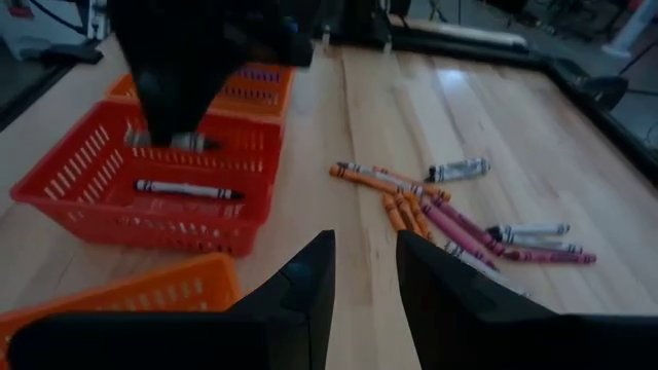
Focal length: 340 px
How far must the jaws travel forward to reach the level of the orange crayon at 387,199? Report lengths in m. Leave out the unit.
0.198
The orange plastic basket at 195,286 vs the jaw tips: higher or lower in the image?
lower
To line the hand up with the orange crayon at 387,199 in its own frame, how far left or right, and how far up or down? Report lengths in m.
right by 0.041, down by 0.068
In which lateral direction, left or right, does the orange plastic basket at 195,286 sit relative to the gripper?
left
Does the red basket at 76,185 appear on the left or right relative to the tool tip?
left
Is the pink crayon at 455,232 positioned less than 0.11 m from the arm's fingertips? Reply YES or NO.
NO
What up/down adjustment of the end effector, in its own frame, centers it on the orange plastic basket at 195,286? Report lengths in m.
down by 0.066
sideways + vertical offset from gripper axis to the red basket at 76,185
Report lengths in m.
left by 0.195, down by 0.028
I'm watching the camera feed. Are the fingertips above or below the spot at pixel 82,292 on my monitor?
above
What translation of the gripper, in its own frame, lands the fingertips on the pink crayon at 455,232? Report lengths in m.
right by 0.100, down by 0.089, forward by 0.172
